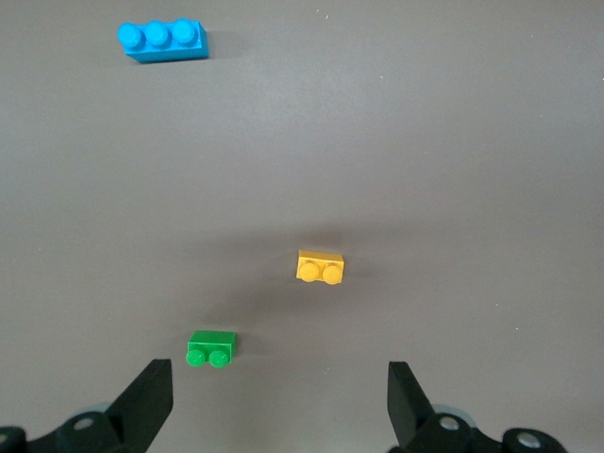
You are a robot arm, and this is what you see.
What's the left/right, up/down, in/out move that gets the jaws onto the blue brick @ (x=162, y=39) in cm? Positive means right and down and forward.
-15.7, -26.3, 28.6
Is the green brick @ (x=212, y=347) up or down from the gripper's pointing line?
down
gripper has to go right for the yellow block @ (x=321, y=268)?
yep
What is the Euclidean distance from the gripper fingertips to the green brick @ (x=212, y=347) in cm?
38.8
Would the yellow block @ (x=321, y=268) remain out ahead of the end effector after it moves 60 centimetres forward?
nope
